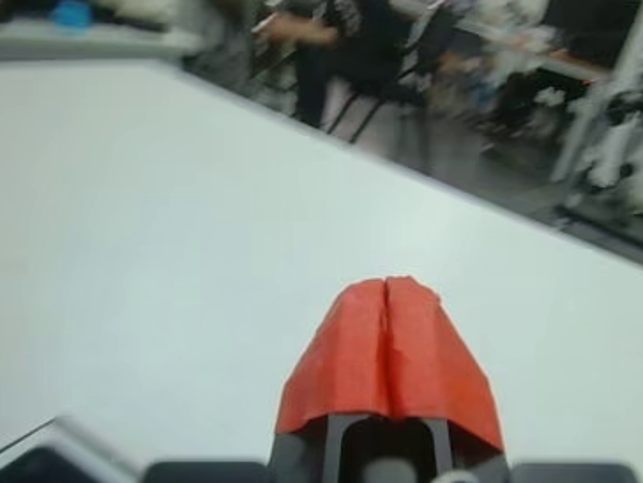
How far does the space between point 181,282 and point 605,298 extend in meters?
0.381

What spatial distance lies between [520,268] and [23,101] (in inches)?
23.64

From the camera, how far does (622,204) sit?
3.113 metres

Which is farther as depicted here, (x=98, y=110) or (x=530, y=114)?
(x=530, y=114)

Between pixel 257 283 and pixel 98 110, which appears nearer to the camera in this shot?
pixel 257 283

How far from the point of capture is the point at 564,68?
11.049 feet

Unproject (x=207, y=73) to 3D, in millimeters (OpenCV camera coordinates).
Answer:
(-738, -1084, 3872)

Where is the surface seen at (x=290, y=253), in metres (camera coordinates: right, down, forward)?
(-0.026, 0.011, 0.456)

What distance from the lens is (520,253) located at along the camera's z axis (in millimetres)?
538

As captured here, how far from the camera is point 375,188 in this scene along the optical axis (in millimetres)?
641

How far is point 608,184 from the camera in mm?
3157

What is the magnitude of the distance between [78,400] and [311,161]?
0.461 m

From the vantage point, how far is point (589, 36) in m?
3.545

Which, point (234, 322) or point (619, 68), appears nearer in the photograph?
point (234, 322)

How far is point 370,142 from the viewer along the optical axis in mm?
3423

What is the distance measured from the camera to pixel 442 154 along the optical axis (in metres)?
3.633

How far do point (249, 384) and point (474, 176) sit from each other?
326.0 centimetres

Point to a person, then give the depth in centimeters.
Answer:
(340, 16), 292.9 centimeters
